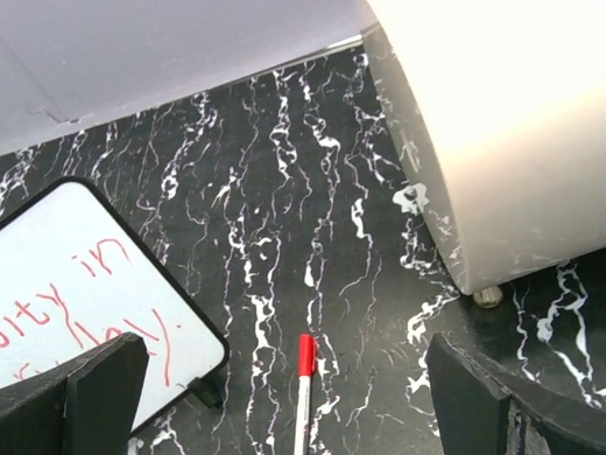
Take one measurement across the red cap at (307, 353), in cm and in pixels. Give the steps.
Physical size ~ 4.0 cm
Edges: (307, 334), (307, 375)
Apparent size = 375 - 334 = 41 px
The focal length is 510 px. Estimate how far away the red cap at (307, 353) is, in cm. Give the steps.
Depth = focal length * physical size / apparent size = 510 * 4.0 / 41 = 49.8 cm
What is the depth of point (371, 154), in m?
0.578
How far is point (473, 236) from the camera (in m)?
0.305
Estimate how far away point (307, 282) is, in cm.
51.6
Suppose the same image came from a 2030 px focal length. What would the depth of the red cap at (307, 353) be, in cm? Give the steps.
Depth = focal length * physical size / apparent size = 2030 * 4.0 / 41 = 198.0 cm
